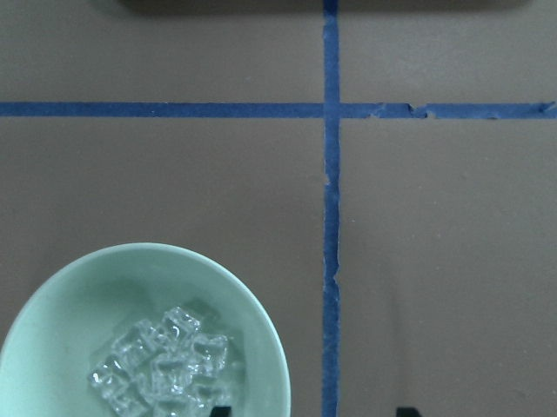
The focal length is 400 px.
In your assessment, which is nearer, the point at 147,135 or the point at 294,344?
the point at 294,344

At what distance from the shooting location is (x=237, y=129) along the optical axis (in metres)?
0.255

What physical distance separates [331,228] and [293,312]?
2.14 inches

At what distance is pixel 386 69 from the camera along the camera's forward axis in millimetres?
255

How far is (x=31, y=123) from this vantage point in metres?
0.262

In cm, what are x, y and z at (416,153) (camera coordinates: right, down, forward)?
(8.4, -3.3, 24.7)

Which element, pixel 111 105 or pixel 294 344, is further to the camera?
pixel 111 105

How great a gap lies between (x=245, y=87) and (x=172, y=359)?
0.560ft

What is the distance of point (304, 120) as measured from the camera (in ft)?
0.832

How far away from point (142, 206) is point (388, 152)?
0.156 metres

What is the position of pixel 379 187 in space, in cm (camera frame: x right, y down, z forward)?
(6.1, -1.2, 24.5)

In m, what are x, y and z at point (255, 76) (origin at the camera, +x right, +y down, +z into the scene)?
(-0.016, -0.085, 0.259)

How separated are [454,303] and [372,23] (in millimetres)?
182

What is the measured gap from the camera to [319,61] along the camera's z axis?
259 millimetres

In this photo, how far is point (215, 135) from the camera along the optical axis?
0.837ft

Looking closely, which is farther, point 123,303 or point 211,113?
point 211,113

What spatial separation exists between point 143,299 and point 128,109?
121 millimetres

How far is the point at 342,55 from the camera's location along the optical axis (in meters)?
0.258

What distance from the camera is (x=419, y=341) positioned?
0.232 meters

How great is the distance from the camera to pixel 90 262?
7.55 inches

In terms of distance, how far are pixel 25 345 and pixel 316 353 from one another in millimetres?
151
